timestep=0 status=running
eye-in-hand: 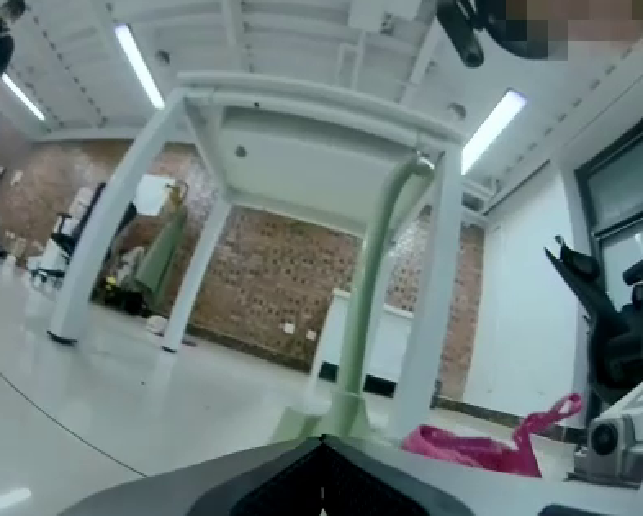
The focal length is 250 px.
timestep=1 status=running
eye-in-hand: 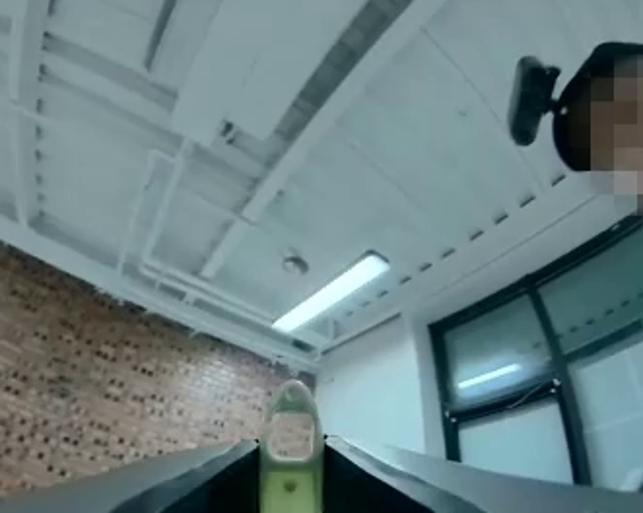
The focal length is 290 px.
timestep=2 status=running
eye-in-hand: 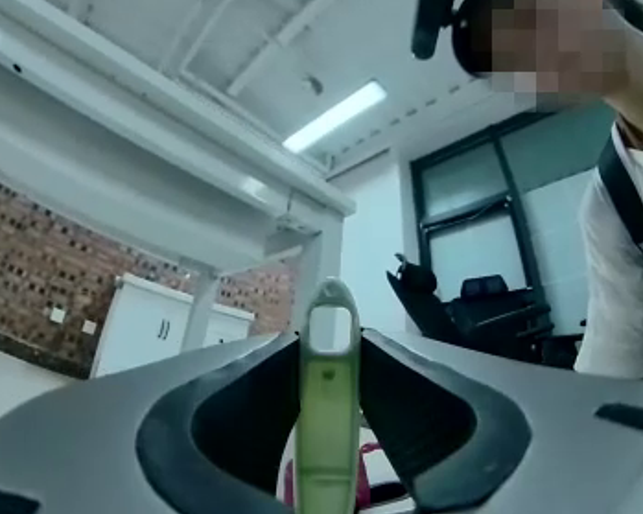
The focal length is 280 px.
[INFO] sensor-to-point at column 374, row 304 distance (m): 2.5
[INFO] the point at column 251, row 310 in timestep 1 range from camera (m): 2.6
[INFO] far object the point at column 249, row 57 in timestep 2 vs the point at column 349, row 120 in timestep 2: point at column 349, row 120 in timestep 2
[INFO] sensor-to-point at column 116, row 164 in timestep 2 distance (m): 0.3
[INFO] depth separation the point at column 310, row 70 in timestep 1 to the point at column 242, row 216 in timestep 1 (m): 0.7
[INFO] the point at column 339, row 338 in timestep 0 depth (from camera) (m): 2.0
